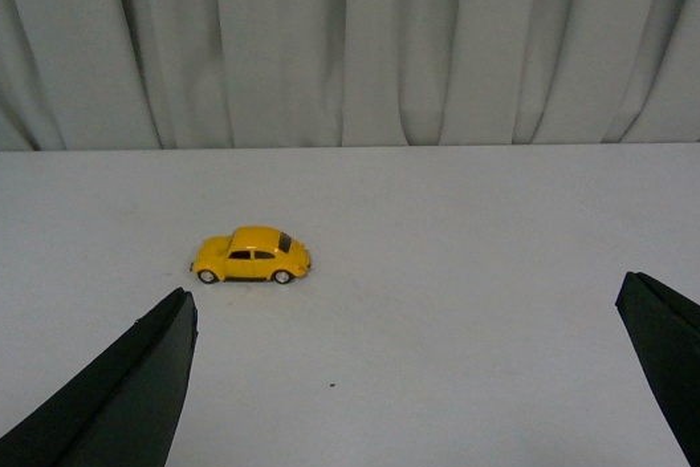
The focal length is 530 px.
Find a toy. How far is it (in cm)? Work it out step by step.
Pixel: (252, 259)
Endpoints: (196, 254), (309, 254)
Apparent size = 309 - 196 = 113 px
True size ≈ 10.0 cm
Distance from the camera = focal length · true size / apparent size = 530 · 10.0 / 113 = 46.9 cm
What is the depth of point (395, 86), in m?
0.597
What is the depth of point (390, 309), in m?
0.453
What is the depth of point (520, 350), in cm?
41.6
